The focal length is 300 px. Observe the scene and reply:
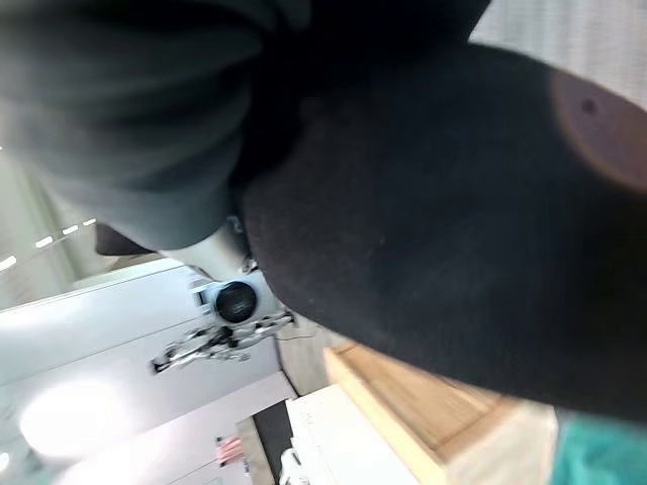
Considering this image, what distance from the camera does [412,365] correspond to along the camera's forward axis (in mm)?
75

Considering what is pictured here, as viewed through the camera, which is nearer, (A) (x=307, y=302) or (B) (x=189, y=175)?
(B) (x=189, y=175)

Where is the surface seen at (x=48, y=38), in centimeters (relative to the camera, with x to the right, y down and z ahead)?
(-3.4, -2.8, 3.8)

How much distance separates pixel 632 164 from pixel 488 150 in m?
0.029

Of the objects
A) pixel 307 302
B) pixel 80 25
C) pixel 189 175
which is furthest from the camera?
pixel 307 302

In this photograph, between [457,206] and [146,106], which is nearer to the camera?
[146,106]

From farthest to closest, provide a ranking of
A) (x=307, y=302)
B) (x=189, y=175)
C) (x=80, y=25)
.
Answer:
(x=307, y=302), (x=189, y=175), (x=80, y=25)

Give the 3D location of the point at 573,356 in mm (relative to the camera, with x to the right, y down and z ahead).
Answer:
(55, 22, 65)

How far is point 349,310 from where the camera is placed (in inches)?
3.17

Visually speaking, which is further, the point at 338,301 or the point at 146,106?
the point at 338,301

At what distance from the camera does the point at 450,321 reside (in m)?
0.071

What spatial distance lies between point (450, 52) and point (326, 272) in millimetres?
60

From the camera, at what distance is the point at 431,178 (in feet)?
0.239

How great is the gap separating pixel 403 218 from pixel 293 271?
32 millimetres

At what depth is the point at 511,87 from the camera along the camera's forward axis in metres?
0.069

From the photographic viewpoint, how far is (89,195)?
62mm

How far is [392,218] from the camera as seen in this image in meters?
0.074

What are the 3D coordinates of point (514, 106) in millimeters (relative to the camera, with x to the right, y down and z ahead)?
(45, -34, 69)

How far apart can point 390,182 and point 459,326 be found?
37mm

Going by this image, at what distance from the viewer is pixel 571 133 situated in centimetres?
6.7

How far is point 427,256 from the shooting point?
71 mm
